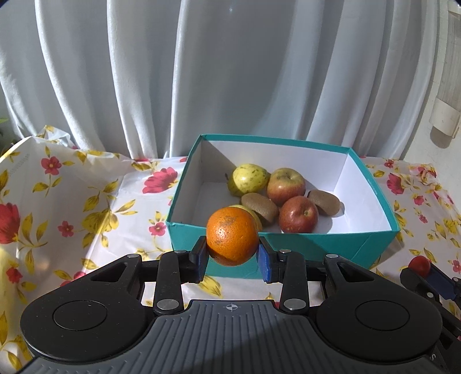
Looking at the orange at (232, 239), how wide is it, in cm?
roughly 3.1 cm
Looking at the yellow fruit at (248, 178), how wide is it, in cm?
roughly 5.1 cm
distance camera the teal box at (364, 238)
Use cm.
Around 21.0 cm.
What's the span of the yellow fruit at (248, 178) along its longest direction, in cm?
Best guess, 7.5 cm.
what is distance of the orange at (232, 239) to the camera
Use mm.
Close to 120 mm.
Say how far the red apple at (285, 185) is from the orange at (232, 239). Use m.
The distance is about 0.249 m.
